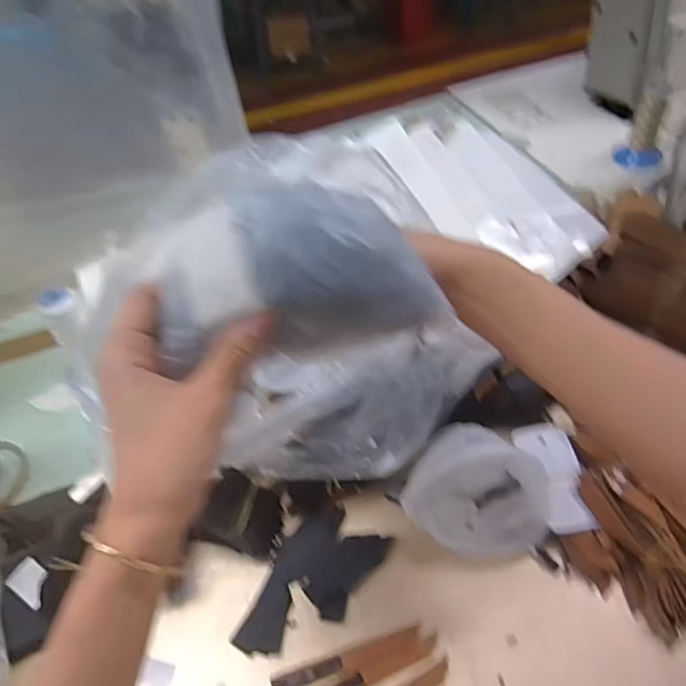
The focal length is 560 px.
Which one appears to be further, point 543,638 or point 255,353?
point 543,638

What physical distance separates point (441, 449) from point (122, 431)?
12.41 inches

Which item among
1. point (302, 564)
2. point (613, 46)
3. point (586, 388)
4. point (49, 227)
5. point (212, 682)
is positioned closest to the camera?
point (586, 388)

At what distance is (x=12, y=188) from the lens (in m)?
0.635

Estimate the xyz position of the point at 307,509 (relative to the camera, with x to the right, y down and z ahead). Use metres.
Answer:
(-0.034, 0.159, 0.537)

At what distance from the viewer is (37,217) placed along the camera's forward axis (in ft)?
2.183

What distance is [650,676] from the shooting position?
434mm

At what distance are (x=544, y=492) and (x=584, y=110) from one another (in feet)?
2.341

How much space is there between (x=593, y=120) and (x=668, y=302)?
1.569ft

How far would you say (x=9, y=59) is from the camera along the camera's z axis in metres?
0.557

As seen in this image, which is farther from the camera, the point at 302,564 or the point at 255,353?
the point at 302,564

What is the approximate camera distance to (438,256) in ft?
1.094

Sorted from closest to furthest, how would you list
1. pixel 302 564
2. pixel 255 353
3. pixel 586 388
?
pixel 255 353 < pixel 586 388 < pixel 302 564

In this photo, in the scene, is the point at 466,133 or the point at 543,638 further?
the point at 466,133

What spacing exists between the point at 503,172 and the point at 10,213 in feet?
1.877

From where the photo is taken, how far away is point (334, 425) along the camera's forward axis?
20.30 inches

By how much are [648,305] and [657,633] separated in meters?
0.308

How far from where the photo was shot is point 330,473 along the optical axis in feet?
1.675

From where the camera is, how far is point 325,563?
503 mm

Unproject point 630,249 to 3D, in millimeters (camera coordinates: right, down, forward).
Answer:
(309, -101, 604)

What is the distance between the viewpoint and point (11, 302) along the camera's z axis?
0.698m

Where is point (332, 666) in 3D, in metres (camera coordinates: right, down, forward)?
(-0.009, 0.259, 0.449)

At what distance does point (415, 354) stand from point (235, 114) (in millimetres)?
391
